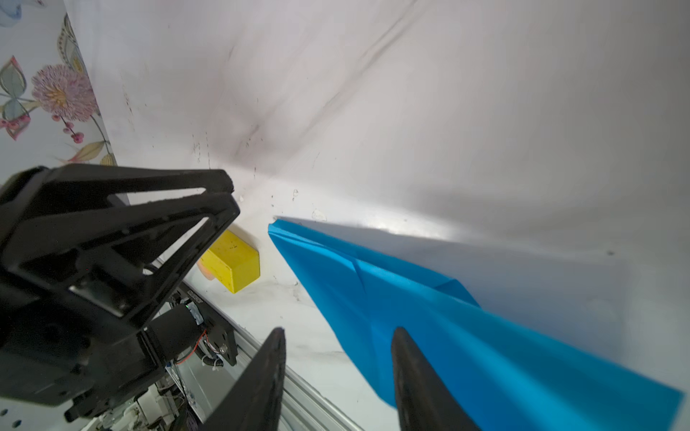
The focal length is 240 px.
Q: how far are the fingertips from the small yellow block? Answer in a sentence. The Euclidean distance from the gripper fingertips to the small yellow block is 15.7 cm.
